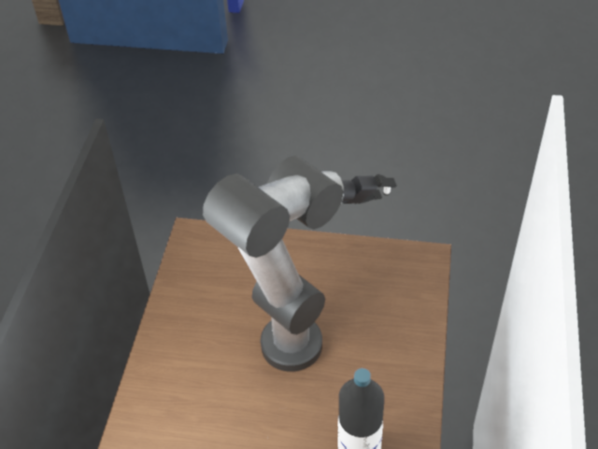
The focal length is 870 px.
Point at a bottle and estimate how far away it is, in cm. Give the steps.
Pixel: (361, 412)
Edge pixels: (338, 408), (383, 408)
Size in pixels = 383 - 338 = 45 px
Actual size ≈ 8.5 cm
Distance = focal length × actual size / size in pixels = 870 × 8.5 / 45 = 164.3 cm
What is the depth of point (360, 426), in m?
1.652
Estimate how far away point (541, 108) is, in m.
3.909
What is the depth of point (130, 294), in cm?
241.3
